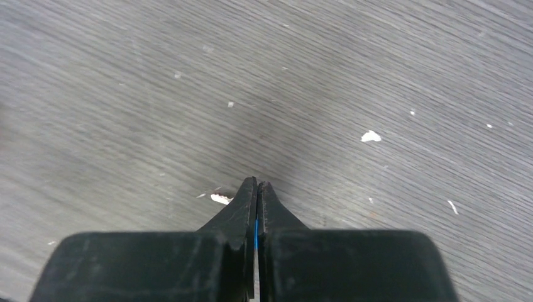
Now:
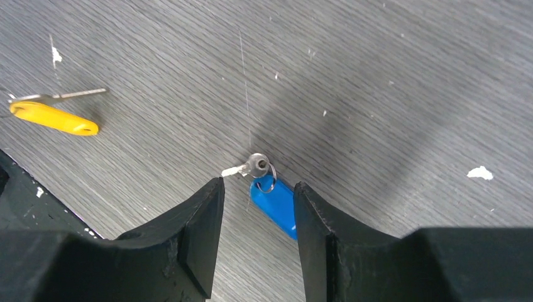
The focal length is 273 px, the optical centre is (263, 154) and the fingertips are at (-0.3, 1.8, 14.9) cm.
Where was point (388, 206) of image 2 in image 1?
[304, 181]
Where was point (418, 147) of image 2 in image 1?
[318, 123]
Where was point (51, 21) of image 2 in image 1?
out of view
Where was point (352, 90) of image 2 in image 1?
[252, 79]
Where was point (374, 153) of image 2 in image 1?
[282, 135]
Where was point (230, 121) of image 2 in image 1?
[136, 127]
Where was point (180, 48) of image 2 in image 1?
[68, 57]
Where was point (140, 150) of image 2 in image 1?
[34, 177]
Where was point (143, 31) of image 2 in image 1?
[18, 42]
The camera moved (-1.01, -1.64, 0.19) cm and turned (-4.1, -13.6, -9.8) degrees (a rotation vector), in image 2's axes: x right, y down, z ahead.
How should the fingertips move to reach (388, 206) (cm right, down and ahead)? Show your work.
In image 1: (304, 181)
Lens distortion: small
Without the rotation = (304, 181) rotated by (4.1, 13.6, 9.8) degrees = (369, 175)
Parallax in y = 175 - 206 = -31 px
Pixels from centre = 175 - 154 = 21 px
Depth = (focal length · move down - pixels from centre · move ahead) / parallax = (273 · (-1.64) - 21 · 0.19) / (-31) = (-447.72 - 3.99) / (-31) = -451.71 / (-31) = 14.6 cm
Right of the camera = (x - centre x) · depth / focal length = (388 - 263) · 14.6 / 273 = 6.7 cm
Down from the camera = (y - centre y) · depth / focal length = (206 - 154) · 14.6 / 273 = 2.8 cm
From the fingertips = (right, down, depth) - fingertips = (6.7, 2.8, 14.6) - (-0.3, 1.8, 14.9) = (7.0, 1.0, -0.3) cm
Between the fingers? no
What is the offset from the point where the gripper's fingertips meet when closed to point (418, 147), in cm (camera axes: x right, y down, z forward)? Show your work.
In image 1: (318, 123)
Lens distortion: small
Without the rotation = (318, 123) rotated by (4.1, 13.6, 9.8) degrees = (398, 116)
Parallax in y = 116 - 147 = -31 px
Pixels from centre = 116 - 154 = -38 px
Depth = (focal length · move down - pixels from centre · move ahead) / parallax = (273 · (-1.64) - (-38) · 0.19) / (-31) = (-447.72 - (-7.22)) / (-31) = -440.5 / (-31) = 14.2 cm
Right of the camera = (x - centre x) · depth / focal length = (418 - 263) · 14.2 / 273 = 8.1 cm
Down from the camera = (y - centre y) · depth / focal length = (147 - 154) · 14.2 / 273 = -0.4 cm
From the fingertips = (right, down, depth) - fingertips = (8.1, -0.4, 14.2) - (-0.3, 1.8, 14.9) = (8.4, -2.2, -0.7) cm
Between the fingers? no
